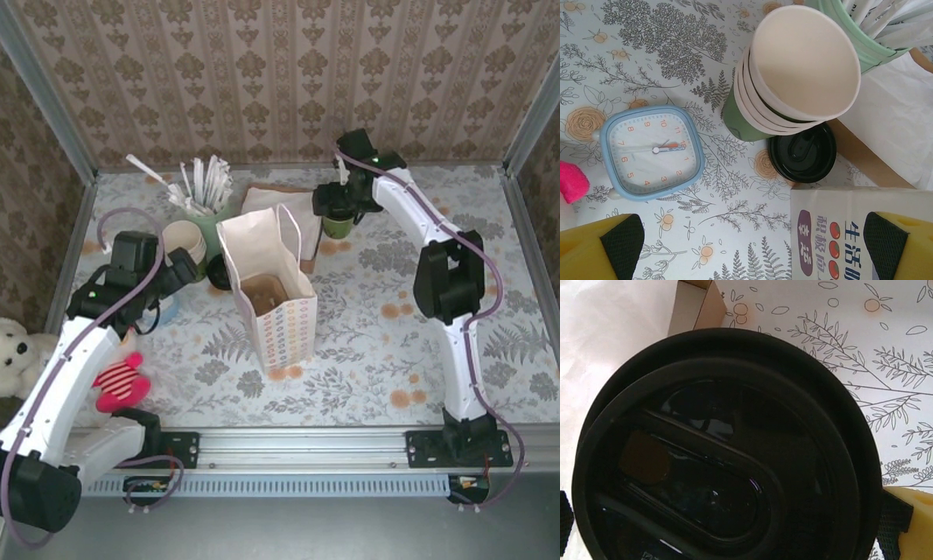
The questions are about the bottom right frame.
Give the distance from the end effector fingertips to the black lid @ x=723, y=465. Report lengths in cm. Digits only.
2.4
